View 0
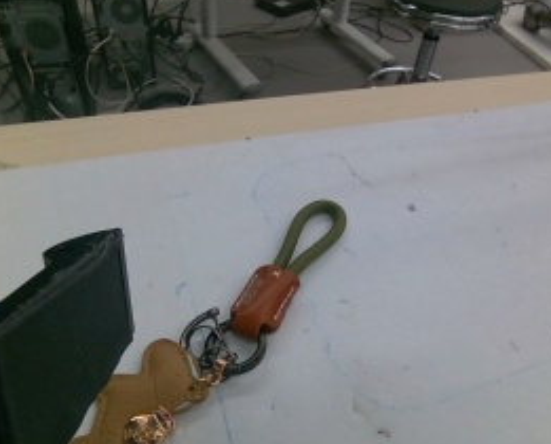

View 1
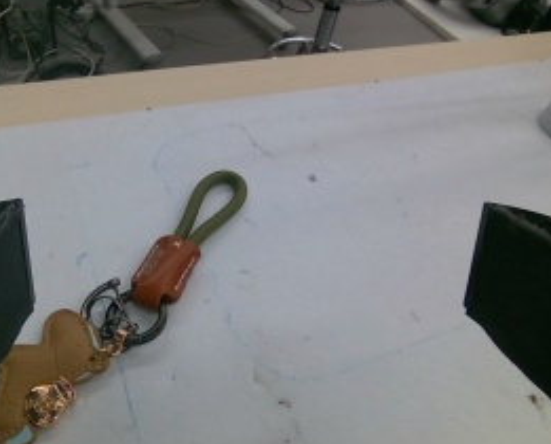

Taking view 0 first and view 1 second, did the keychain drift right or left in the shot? left
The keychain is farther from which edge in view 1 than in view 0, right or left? right
